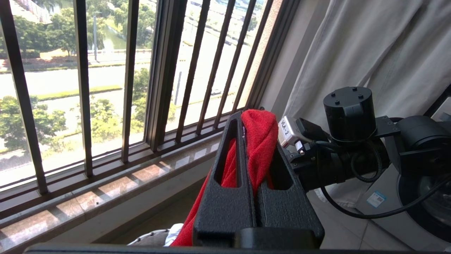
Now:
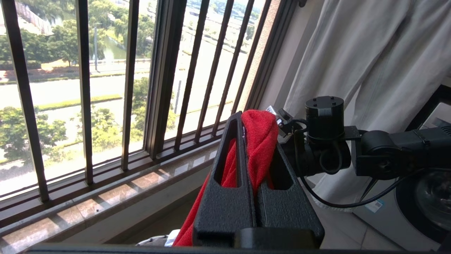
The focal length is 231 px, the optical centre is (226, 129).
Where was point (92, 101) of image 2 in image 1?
[91, 92]
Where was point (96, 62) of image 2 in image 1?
[95, 52]
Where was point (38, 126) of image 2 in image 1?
[38, 116]
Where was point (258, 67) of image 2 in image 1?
[261, 58]
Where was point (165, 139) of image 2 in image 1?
[166, 131]
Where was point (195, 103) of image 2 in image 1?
[196, 94]
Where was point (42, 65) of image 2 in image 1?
[41, 54]
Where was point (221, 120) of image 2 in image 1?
[223, 112]
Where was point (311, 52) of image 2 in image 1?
[318, 43]
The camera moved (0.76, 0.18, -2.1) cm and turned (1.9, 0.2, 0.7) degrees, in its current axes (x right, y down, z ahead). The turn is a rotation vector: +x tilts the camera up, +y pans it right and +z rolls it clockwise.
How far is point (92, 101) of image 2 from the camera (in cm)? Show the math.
Same point in image 1: (91, 92)
Lens distortion: small
Corrected for the turn = (91, 92) rotated by (-1.9, -0.2, -0.7) degrees = (90, 101)
Parallax in x = 90 - 92 = -2 px, too small to triangulate
Depth by eye ~ 71.3 cm
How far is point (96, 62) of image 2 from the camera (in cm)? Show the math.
Same point in image 1: (95, 52)
Lens distortion: small
Corrected for the turn = (95, 52) rotated by (-1.9, -0.2, -0.7) degrees = (94, 62)
Parallax in x = 94 - 96 = -2 px, too small to triangulate
Depth by eye ~ 66.8 cm
